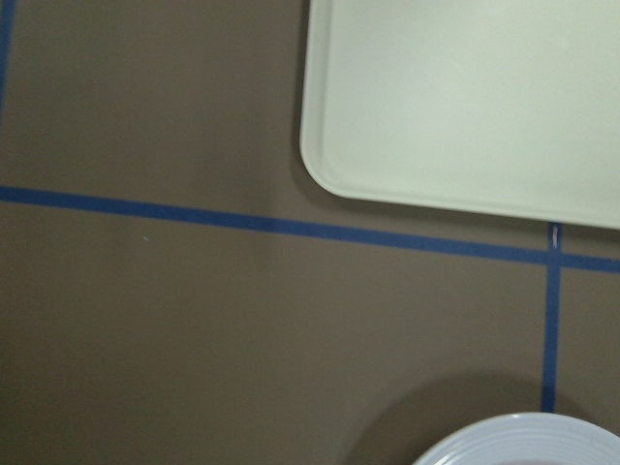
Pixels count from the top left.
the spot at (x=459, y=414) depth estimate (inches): 12.0
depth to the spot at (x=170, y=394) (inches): 11.7
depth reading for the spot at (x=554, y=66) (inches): 12.9
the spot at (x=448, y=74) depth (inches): 12.6
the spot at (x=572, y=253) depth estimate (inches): 12.6
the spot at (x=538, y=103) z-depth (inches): 12.8
